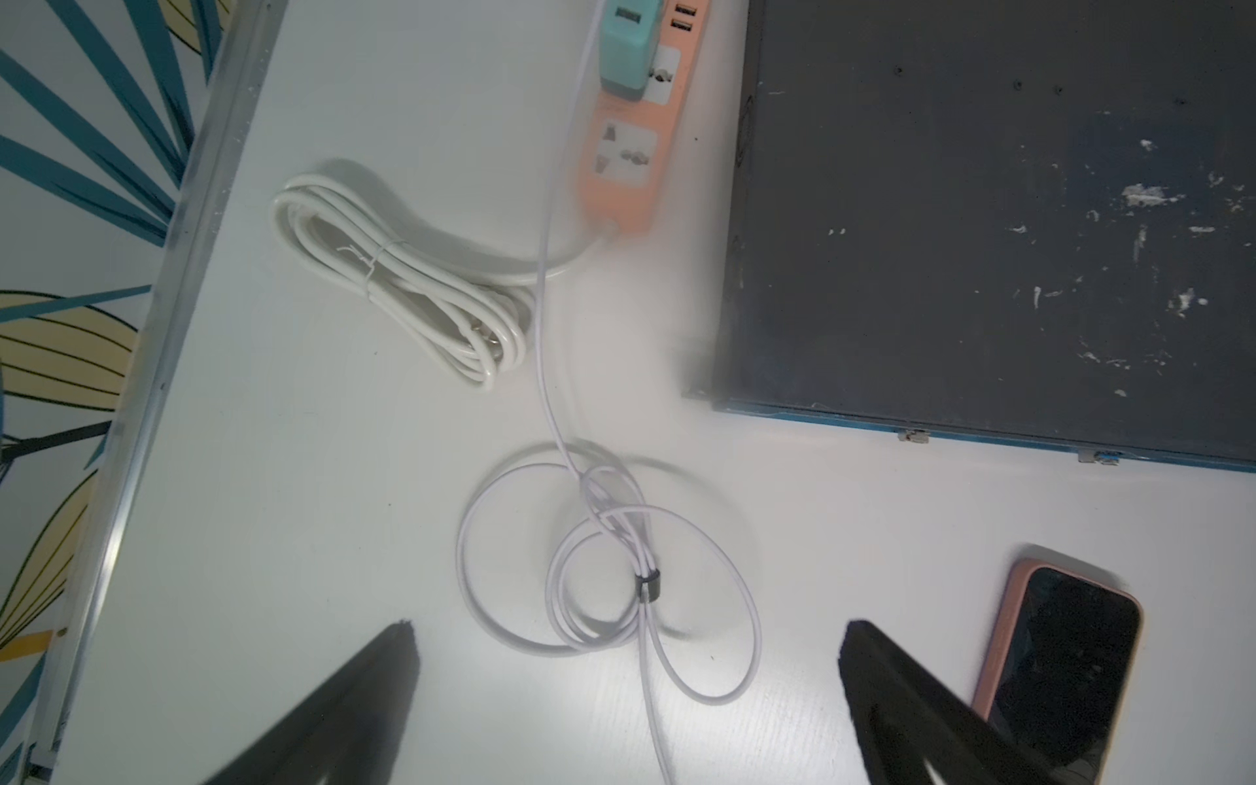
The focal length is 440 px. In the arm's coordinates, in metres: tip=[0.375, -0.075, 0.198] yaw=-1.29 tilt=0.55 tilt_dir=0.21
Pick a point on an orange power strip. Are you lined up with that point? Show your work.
Orange power strip: pixel (634, 126)
Spot straight below the gripper: (615, 505)
Offset right in the picture ≈ 0.011 m
Offset up in the picture ≈ 0.209 m
Picture right, in the arm's axes = (cos(yaw), sin(yaw)) = (cos(-1.29), sin(-1.29)) = (0.277, -0.961)
Picture up, in the arm's axes = (-sin(yaw), cos(yaw)) = (0.961, 0.277)
Move = offset right × picture right + offset up × picture up = 0.011 × (0.277, -0.961) + 0.209 × (0.961, 0.277) = (0.204, 0.047) m
Goal = tip + move = (0.375, -0.075) + (0.204, 0.047) = (0.579, -0.028) m
Length of the move = √(0.204² + 0.047²) = 0.209 m
Lined up (within 0.02 m)? 0.209 ≥ 0.02, so no
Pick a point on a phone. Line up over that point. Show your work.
Phone: pixel (1066, 628)
Spot straight below the gripper: (615, 505)
Offset right in the picture ≈ 0.276 m
Offset up in the picture ≈ -0.073 m
Picture right, in the arm's axes = (cos(yaw), sin(yaw)) = (cos(-1.29), sin(-1.29)) = (0.277, -0.961)
Picture up, in the arm's axes = (-sin(yaw), cos(yaw)) = (0.961, 0.277)
Move = offset right × picture right + offset up × picture up = 0.276 × (0.277, -0.961) + (-0.073) × (0.961, 0.277) = (0.006, -0.285) m
Goal = tip + move = (0.375, -0.075) + (0.006, -0.285) = (0.381, -0.360) m
Length of the move = √(0.006² + (-0.285)²) = 0.285 m
Already lined up (within 0.02 m)? 0.285 ≥ 0.02, so no
